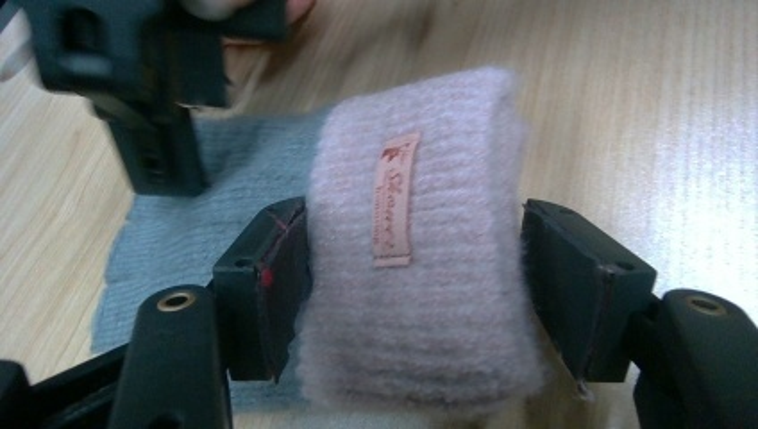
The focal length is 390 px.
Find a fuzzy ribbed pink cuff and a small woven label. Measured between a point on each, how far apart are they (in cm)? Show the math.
Fuzzy ribbed pink cuff: at (419, 342), depth ≈ 7.7 cm
Small woven label: at (390, 236), depth ≈ 8.5 cm
Offset across the image ≈ 2.1 cm
Depth offset = 8.5 − 7.7 = 0.8 cm
Distance = √(offset across the image² + depth offset²) = √(2.1² + 0.8²) = 2.2 cm
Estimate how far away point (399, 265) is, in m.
0.081
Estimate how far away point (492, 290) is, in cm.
7.4
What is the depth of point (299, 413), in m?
0.100
